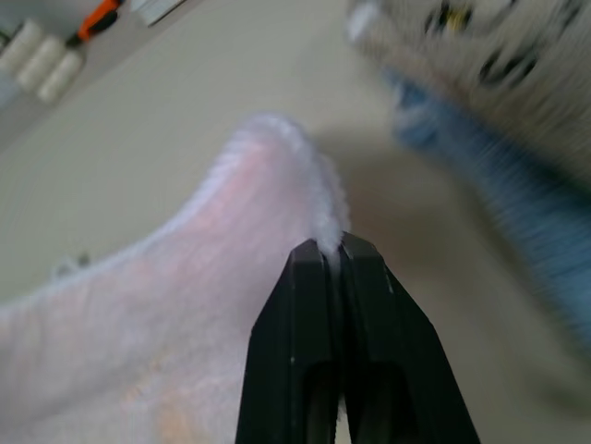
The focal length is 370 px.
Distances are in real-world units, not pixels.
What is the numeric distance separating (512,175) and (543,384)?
0.206ft

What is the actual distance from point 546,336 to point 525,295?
0.01 m

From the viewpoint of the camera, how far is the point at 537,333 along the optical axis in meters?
0.11

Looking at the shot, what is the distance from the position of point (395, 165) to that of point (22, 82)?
0.56 m

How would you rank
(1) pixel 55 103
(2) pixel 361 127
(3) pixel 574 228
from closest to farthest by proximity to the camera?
(3) pixel 574 228 → (2) pixel 361 127 → (1) pixel 55 103

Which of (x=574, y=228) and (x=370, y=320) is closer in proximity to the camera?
(x=370, y=320)

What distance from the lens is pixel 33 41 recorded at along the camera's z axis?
1.585ft

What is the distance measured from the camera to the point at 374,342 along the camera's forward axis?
0.199ft

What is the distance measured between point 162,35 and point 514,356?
416 mm

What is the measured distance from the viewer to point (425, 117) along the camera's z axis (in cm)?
15.4

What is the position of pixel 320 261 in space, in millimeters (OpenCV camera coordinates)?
(6, 8, 77)

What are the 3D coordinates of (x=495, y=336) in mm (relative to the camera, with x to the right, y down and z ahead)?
(66, 37, 118)

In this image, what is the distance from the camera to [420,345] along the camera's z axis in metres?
0.06

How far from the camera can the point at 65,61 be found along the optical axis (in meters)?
0.51

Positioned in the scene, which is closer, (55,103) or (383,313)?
(383,313)

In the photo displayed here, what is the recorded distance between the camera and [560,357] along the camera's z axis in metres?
0.11

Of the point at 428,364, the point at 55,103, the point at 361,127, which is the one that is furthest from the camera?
the point at 55,103

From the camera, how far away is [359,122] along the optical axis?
0.19 m

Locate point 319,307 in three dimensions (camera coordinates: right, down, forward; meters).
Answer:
(0.005, 0.015, 0.066)

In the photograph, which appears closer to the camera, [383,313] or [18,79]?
[383,313]

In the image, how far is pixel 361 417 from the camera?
6.4cm

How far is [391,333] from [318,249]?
29 mm
